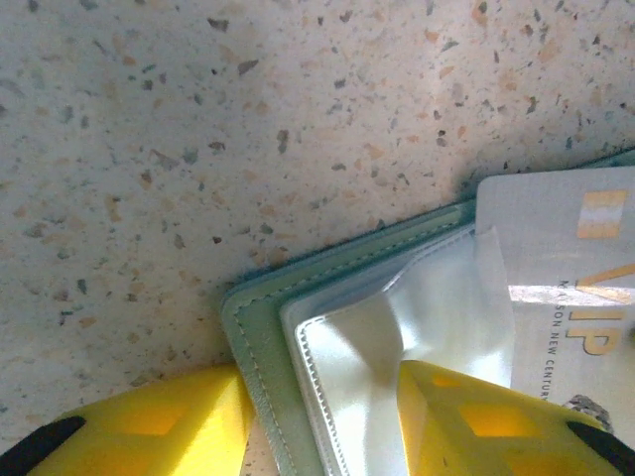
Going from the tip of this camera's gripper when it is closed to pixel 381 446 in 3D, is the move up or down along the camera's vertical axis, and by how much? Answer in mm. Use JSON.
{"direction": "down", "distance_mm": 20}

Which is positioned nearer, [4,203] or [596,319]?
[4,203]

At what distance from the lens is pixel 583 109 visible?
0.307ft

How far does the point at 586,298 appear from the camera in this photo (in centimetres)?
9.2

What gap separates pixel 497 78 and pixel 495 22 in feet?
0.036

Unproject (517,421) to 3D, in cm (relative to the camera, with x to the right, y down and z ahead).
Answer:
(3.4, 3.2, 6.6)

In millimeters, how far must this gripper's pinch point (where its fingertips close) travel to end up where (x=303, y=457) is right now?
22

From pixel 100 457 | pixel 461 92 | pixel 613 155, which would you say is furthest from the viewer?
pixel 613 155

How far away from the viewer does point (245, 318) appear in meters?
0.080

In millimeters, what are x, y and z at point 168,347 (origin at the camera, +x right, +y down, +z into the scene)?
(-32, 23, 82)

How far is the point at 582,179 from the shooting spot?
3.24 inches

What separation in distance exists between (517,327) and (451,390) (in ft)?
0.115

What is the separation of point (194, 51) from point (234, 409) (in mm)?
69

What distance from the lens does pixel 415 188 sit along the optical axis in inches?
3.41

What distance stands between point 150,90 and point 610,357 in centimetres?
12.2

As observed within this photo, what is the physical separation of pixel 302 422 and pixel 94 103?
0.080m

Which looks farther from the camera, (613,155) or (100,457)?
(613,155)

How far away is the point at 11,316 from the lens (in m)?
0.069

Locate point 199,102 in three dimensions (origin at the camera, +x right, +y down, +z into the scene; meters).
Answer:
(-0.020, -0.023, 0.066)

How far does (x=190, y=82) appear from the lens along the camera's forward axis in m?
0.065

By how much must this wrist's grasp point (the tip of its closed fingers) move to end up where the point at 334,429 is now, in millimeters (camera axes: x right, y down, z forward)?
(3, 12, -1)

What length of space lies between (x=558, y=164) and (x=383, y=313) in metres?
0.060

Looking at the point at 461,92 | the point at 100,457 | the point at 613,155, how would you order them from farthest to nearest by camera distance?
the point at 613,155 → the point at 461,92 → the point at 100,457

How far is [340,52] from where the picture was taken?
7.1cm

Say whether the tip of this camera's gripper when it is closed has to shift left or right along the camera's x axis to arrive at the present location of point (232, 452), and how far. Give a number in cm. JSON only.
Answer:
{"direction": "left", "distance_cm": 1.9}

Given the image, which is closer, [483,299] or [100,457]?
[100,457]

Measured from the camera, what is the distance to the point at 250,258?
8.0 centimetres
